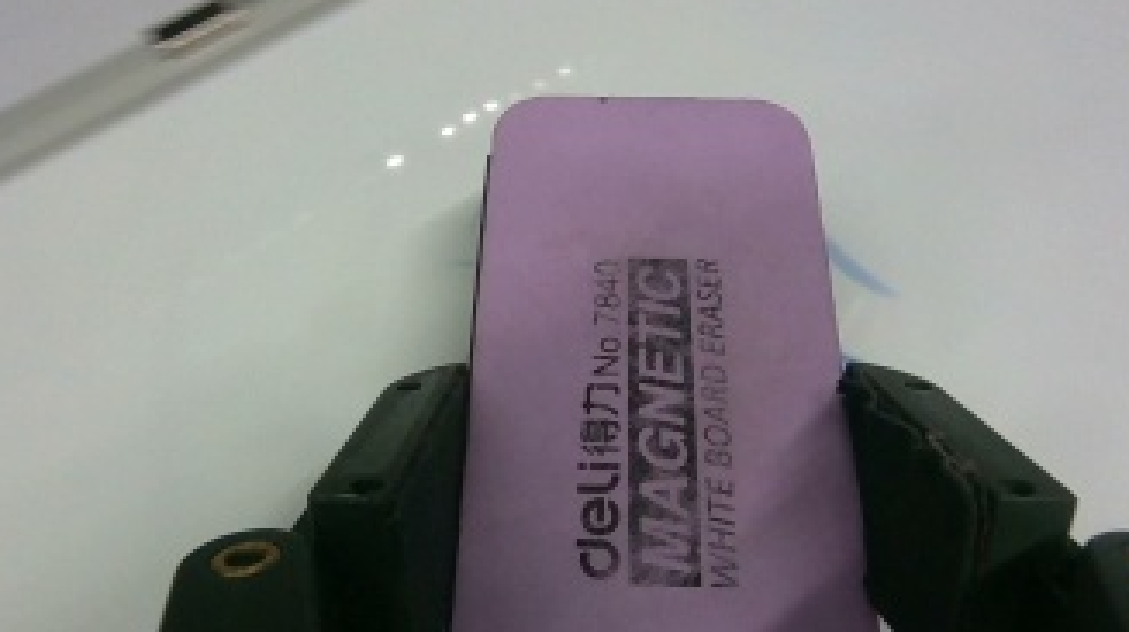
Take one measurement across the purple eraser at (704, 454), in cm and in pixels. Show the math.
True size ≈ 4.4 cm
Edge pixels: (467, 454), (851, 454)
Size in the image = 851 − 467 = 384 px
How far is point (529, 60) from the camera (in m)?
0.163
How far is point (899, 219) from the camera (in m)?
0.145
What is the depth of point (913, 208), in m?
0.146
